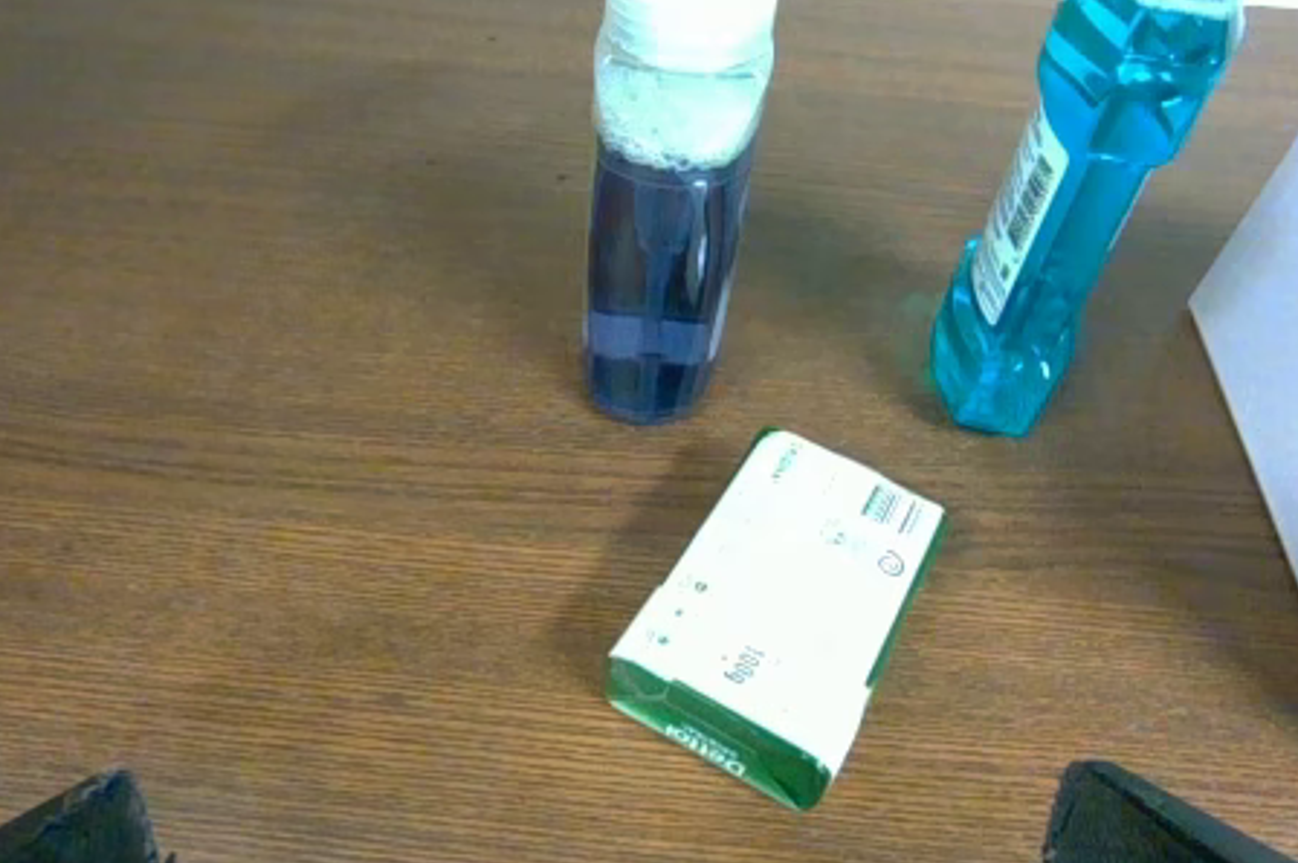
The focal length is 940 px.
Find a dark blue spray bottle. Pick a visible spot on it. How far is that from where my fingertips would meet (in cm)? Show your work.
Where the fingertips would meet: at (608, 819), depth ~ 9.5 cm
Dark blue spray bottle: at (659, 224), depth ~ 24.1 cm
Forward = object depth - fingertip depth = 24.1 - 9.5 = 14.6 cm
Right of the fingertips ~ 1.1 cm
Down from the fingertips ~ -10.1 cm
Straight-line distance = sqrt(forward**2 + right**2 + down**2) = sqrt(14.6**2 + 1.1**2 + (-10.1)**2) = 17.8 cm
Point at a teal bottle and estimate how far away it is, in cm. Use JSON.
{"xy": [1061, 198], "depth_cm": 23.5}
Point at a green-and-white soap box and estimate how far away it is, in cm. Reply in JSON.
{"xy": [780, 615], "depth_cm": 22.2}
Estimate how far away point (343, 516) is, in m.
0.271
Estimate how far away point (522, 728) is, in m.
0.231
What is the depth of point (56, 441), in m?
0.285
